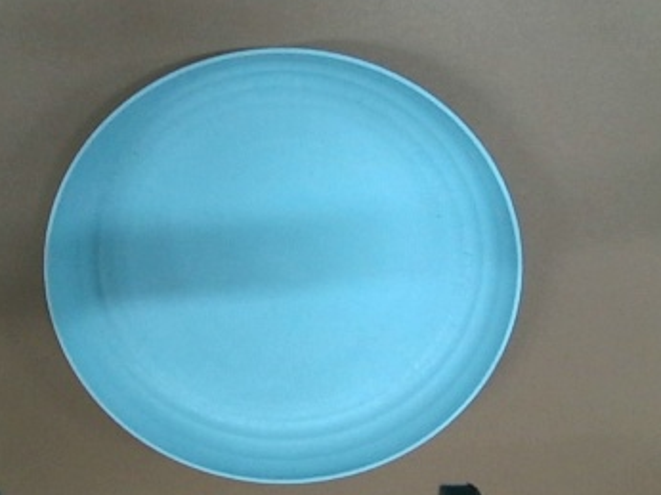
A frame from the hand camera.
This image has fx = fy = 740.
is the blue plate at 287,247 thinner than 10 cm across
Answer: Nope
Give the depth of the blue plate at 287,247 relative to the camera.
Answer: Approx. 0.325 m
